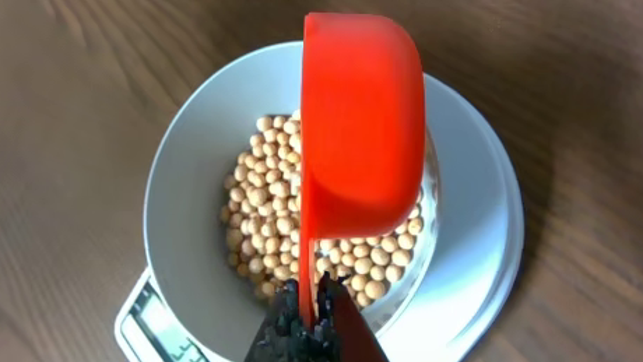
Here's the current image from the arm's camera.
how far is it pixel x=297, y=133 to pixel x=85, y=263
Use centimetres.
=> 19.9 cm.
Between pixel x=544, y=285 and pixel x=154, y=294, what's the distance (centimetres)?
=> 19.8 cm.
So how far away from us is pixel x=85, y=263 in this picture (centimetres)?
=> 30.6 cm.
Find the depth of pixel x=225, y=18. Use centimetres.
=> 30.0 cm.
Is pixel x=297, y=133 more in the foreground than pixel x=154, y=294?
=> Yes.
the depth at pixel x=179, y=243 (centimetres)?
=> 19.0 cm.
